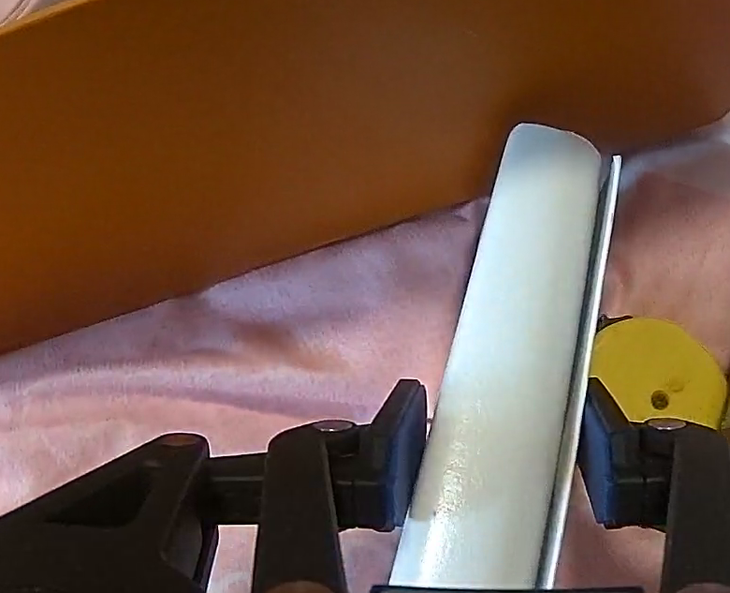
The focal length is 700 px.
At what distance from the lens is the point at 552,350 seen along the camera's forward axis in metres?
0.136

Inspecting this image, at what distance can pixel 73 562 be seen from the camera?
0.068 m

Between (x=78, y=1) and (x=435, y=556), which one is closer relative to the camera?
(x=78, y=1)

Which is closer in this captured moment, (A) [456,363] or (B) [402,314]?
(A) [456,363]

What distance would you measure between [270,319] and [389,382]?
0.040 meters

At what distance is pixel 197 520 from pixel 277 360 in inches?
4.02

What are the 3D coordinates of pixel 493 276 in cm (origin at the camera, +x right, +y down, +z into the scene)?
(2.7, -0.4, 14.6)

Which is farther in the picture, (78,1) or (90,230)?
(90,230)

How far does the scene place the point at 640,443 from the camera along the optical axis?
0.102 meters

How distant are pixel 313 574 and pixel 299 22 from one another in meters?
0.091

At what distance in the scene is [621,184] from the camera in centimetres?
21.7

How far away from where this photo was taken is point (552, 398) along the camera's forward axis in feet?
0.433

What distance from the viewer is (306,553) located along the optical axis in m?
0.074

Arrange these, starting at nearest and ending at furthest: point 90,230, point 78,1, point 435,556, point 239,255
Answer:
point 78,1 < point 435,556 < point 90,230 < point 239,255

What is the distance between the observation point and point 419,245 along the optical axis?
20.9 centimetres

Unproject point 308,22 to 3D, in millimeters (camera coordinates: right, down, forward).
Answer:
(-11, -48, 118)

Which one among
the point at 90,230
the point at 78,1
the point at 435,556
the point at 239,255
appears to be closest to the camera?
the point at 78,1

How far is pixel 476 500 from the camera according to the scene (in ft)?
0.404

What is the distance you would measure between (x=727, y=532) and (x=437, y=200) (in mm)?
148

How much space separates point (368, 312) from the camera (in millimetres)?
200

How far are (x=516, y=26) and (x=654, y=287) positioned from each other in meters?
0.103

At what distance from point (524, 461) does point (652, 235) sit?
11.6 cm

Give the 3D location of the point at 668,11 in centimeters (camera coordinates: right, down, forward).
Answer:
(7.2, -6.9, 14.8)
